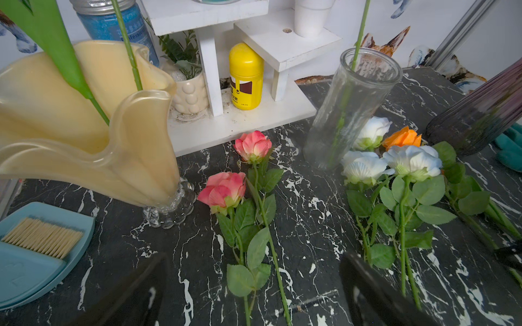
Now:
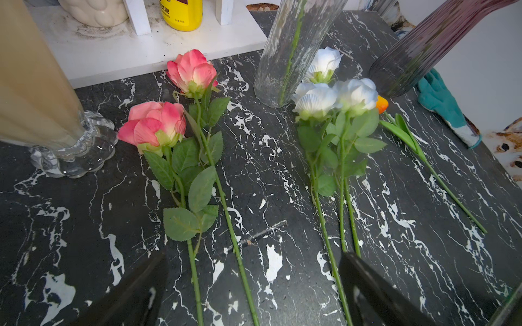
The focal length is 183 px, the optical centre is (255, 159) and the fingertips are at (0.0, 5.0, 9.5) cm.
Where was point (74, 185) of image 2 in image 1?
[165, 234]
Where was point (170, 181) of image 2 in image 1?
[232, 239]
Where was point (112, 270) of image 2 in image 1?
[184, 313]
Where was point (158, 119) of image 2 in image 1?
[227, 187]
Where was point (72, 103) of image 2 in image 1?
[176, 177]
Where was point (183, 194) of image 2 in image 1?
[242, 251]
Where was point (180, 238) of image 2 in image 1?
[238, 294]
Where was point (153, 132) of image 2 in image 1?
[223, 196]
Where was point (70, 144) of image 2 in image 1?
[168, 204]
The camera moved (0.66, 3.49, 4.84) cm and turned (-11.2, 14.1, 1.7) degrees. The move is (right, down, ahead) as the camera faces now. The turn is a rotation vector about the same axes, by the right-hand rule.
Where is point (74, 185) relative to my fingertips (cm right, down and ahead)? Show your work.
Match in image 1: (165, 234)
Lens distortion: small
Corrected for the turn = (165, 234) rotated by (11.2, -14.1, -1.7) degrees = (111, 207)
Disparity in x = 111 - 74 = 37 px
Pixels from centre = 111 - 255 = -144 px
Depth = (focal length * move right - pixels from centre * move ahead) / disparity = (183 * 0.66 - (-144) * 4.84) / 37 = (120.78 - (-696.96)) / 37 = 817.74 / 37 = 22.1 cm
Right of the camera = (x - centre x) * depth / focal length = (74 - 255) * 22.1 / 183 = -21.9 cm
Down from the camera = (y - centre y) * depth / focal length = (185 - 159) * 22.1 / 183 = 3.1 cm
Offset = (right, down, depth) - fingertips = (-21.9, 3.1, 22.1) - (0.0, 5.0, 9.5) = (-21.9, -1.9, 12.6) cm
Between the fingers? no
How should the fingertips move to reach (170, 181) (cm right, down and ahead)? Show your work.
Match in image 1: (232, 239)
Lens distortion: small, but non-square pixels can throw off triangulation
Depth by eye ~ 23.2 cm
Right of the camera = (x - centre x) * depth / focal length = (170 - 255) * 23.2 / 183 = -10.8 cm
Down from the camera = (y - centre y) * depth / focal length = (181 - 159) * 23.2 / 183 = 2.8 cm
Offset = (right, down, depth) - fingertips = (-10.8, 2.8, 23.2) - (0.0, 5.0, 9.5) = (-10.8, -2.2, 13.7) cm
Between the fingers? no
